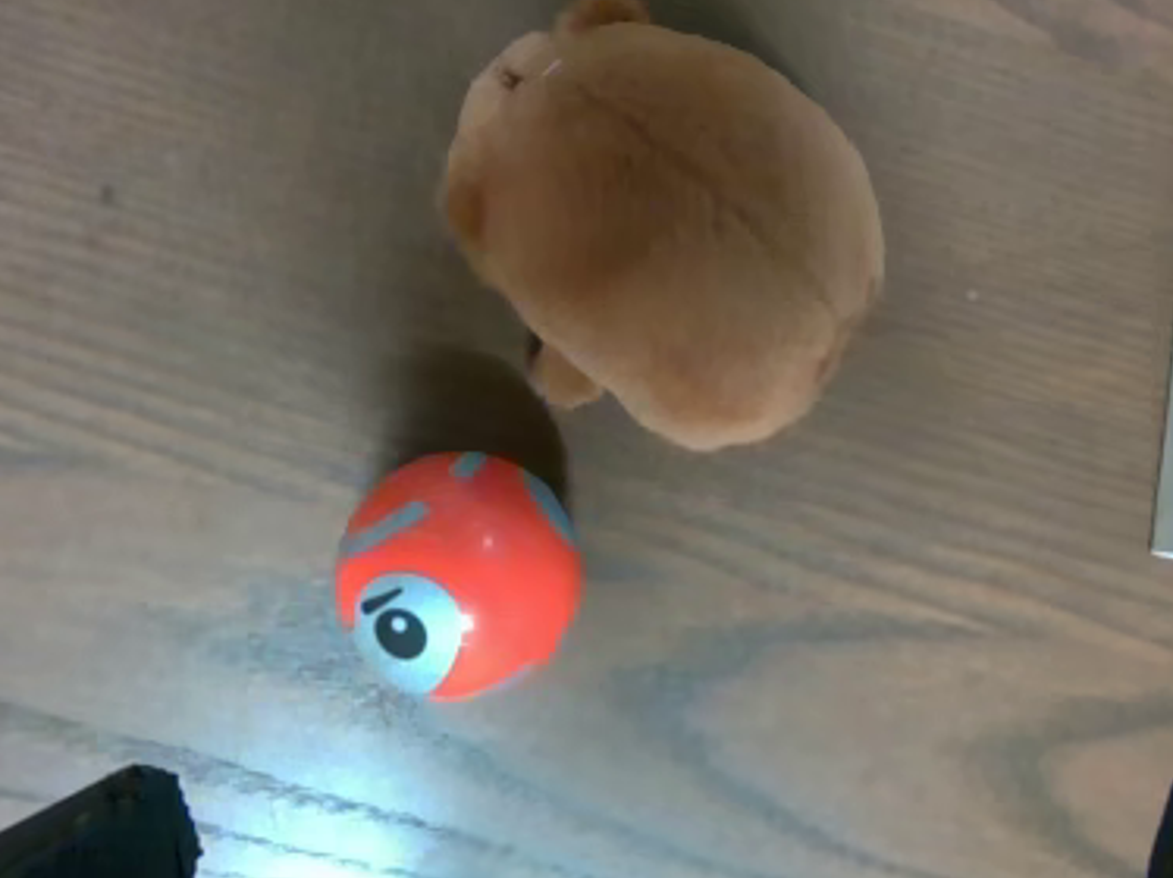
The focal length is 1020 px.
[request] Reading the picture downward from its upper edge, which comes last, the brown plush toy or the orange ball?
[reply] The orange ball.
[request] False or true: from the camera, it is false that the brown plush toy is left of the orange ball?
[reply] True.
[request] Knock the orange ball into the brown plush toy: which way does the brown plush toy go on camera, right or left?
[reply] Right.
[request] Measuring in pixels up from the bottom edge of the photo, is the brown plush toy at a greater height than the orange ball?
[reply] Yes.
